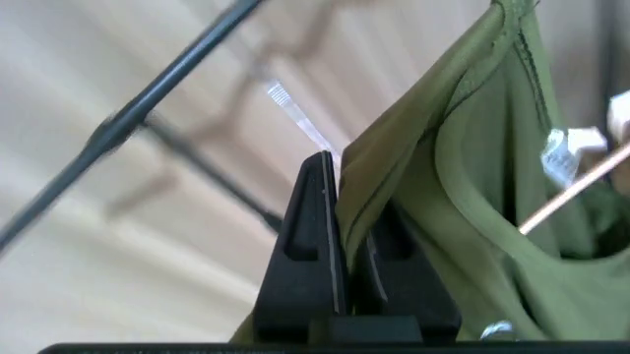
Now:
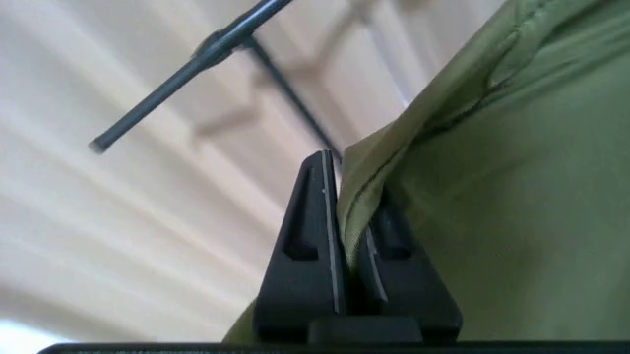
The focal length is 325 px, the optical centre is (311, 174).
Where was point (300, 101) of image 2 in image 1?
[210, 169]
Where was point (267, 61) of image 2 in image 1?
[165, 138]
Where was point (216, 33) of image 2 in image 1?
[105, 122]
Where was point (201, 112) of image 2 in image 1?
[111, 189]
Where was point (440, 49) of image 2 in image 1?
[339, 89]
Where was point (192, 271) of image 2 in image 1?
hidden
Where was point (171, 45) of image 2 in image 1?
[63, 129]
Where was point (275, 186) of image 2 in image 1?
[208, 244]
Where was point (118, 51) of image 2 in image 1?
out of view
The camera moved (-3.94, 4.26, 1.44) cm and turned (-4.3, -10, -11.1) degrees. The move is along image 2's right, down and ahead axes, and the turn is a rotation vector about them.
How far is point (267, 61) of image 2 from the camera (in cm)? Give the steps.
Same point in image 1: (165, 138)
Lens distortion: small
Corrected for the turn = (165, 138) rotated by (4.3, 10, 11.1) degrees = (238, 95)
Shift in y = 95 - 61 = 34 px
Pixels from centre = 95 - 174 = -79 px
Depth = (focal length * move down - pixels from centre * move ahead) / shift = (325 * 4.26 - (-79) * 1.44) / 34 = (1384.5 - (-113.76)) / 34 = 1498.26 / 34 = 44.1 cm
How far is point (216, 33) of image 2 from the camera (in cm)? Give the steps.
Same point in image 1: (105, 122)
Lens distortion: small
Corrected for the turn = (105, 122) rotated by (4.3, 10, 11.1) degrees = (189, 71)
Shift in y = 71 - 33 = 38 px
Pixels from centre = 71 - 174 = -103 px
Depth = (focal length * move down - pixels from centre * move ahead) / shift = (325 * 4.26 - (-103) * 1.44) / 38 = (1384.5 - (-148.32)) / 38 = 1532.82 / 38 = 40.3 cm
